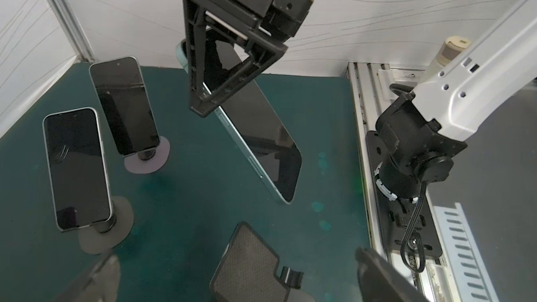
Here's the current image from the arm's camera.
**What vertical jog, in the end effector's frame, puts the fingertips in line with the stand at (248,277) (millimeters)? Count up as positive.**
-162

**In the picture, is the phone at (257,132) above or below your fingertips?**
above

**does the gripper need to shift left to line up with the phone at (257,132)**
no

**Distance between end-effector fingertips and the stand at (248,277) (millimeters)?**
192

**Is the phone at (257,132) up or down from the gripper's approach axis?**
down

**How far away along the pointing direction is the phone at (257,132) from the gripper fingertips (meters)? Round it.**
0.13

